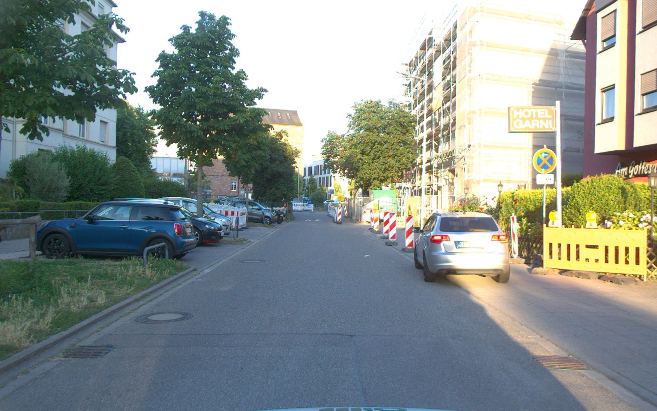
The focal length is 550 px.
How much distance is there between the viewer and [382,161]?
46.7 metres

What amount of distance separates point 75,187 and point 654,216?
24175mm

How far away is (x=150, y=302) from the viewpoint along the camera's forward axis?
8870 mm

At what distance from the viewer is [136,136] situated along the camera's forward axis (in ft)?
189

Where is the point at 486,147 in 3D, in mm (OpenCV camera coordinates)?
(9735, -3305, 35320)

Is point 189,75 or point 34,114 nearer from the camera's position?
point 34,114

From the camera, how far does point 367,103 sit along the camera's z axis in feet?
165

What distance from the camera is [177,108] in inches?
822

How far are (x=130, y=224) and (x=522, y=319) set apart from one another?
31.1ft

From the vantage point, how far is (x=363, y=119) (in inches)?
1899

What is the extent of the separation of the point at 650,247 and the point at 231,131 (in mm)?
14709

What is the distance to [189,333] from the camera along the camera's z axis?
22.7 feet

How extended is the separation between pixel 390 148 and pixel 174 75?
29169 mm

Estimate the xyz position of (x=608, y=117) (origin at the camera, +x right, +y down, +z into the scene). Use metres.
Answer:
(11.25, -3.30, 22.60)

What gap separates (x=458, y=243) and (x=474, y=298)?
49.8 inches

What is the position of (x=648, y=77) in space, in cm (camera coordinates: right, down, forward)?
(1112, -418, 1949)

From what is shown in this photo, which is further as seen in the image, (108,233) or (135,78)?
(108,233)

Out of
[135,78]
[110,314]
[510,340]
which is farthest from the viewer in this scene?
[135,78]

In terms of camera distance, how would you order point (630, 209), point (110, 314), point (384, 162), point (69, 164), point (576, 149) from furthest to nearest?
1. point (384, 162)
2. point (576, 149)
3. point (69, 164)
4. point (630, 209)
5. point (110, 314)

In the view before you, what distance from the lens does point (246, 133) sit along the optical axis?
2155 cm

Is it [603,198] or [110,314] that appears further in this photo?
[603,198]

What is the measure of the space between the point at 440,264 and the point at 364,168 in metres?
37.0

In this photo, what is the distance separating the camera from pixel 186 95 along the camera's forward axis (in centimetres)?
1970
